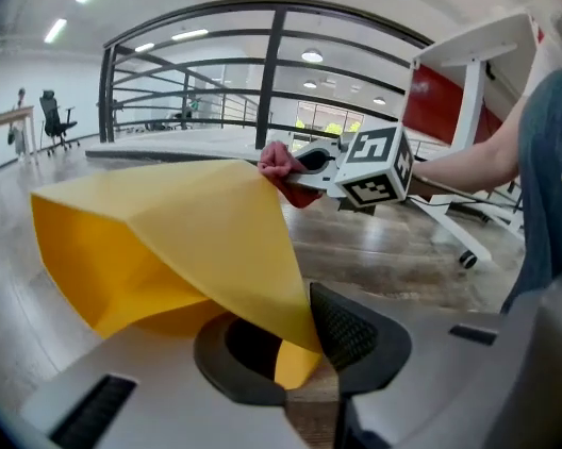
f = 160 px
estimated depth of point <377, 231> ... 45.5 cm
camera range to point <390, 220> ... 52.4 cm
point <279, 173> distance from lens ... 22.8 cm
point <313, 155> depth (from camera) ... 24.4 cm
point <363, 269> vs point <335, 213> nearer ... point <363, 269>
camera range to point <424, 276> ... 30.2 cm
